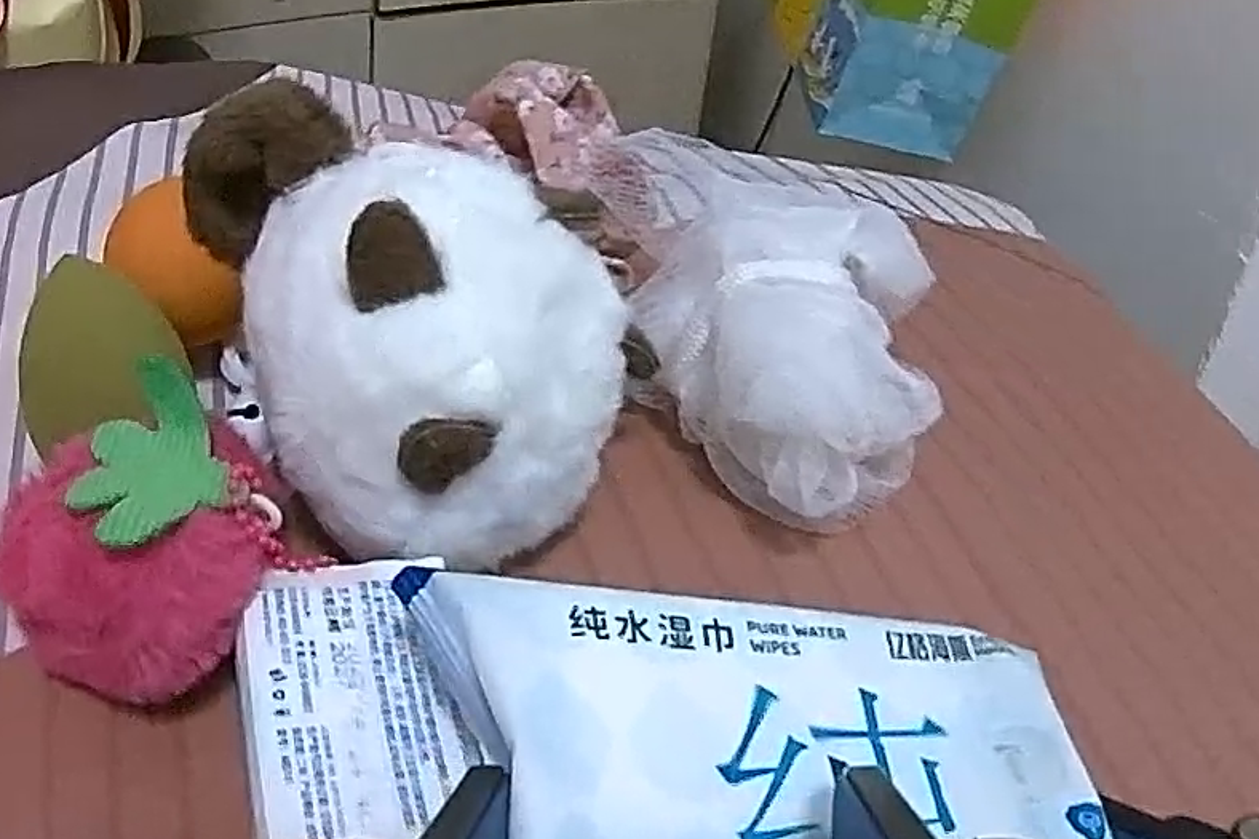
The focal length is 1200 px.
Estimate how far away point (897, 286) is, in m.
0.269
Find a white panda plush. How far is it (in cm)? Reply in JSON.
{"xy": [436, 342], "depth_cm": 20.4}
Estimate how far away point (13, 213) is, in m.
0.324
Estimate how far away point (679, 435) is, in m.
0.292
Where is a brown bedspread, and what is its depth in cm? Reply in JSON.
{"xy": [1227, 667], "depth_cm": 25.9}
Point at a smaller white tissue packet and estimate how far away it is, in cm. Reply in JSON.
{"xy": [668, 739], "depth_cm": 16.5}
